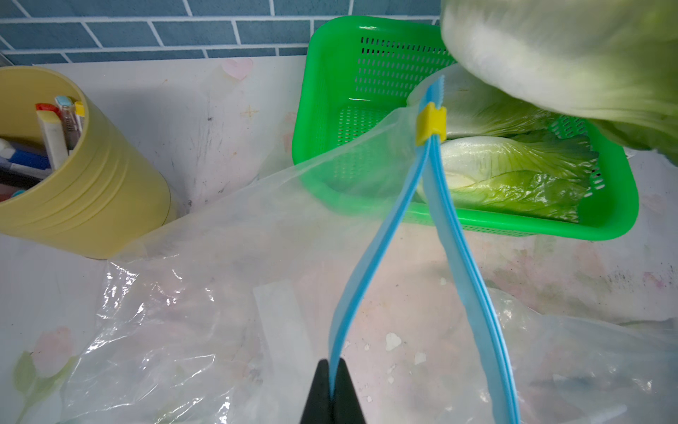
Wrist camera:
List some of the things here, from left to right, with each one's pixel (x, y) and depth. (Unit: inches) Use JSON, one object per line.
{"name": "pen", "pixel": [54, 141], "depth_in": 7.2}
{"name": "pen", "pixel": [66, 107], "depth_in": 7.3}
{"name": "pen", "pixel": [79, 109], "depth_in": 7.5}
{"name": "yellow cup", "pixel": [106, 195], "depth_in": 7.5}
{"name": "green plastic basket", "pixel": [358, 70], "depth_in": 13.9}
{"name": "green cabbage", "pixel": [539, 174], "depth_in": 9.7}

